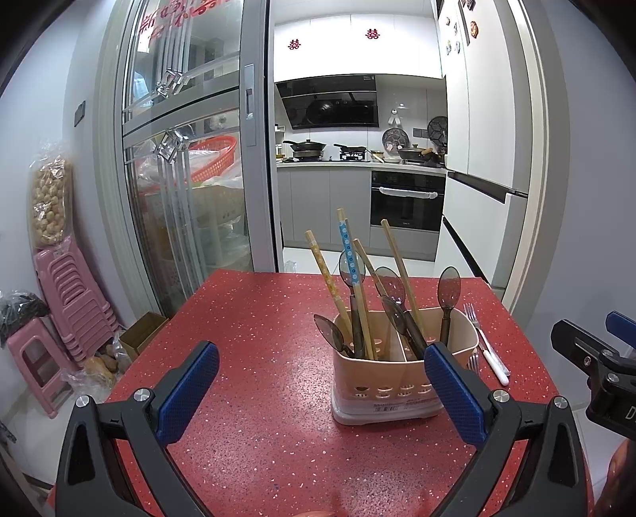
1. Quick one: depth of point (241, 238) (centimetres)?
From the viewpoint of this photo, point (241, 238) is 79.6 centimetres away.
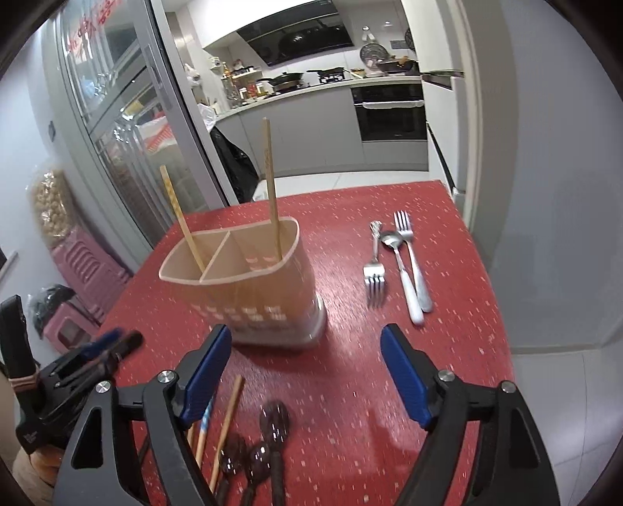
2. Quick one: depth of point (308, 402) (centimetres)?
From the viewpoint of this photo, point (308, 402) is 22.6 centimetres away.
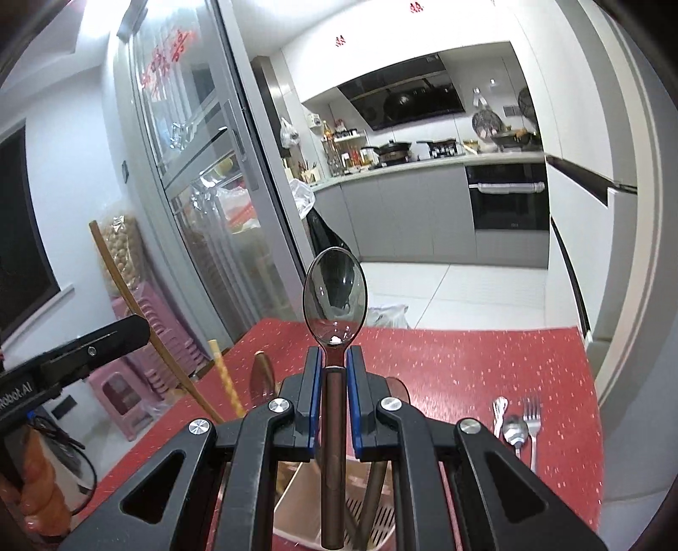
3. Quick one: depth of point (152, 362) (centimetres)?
From the viewpoint of this photo, point (152, 362) is 120.0 centimetres away.
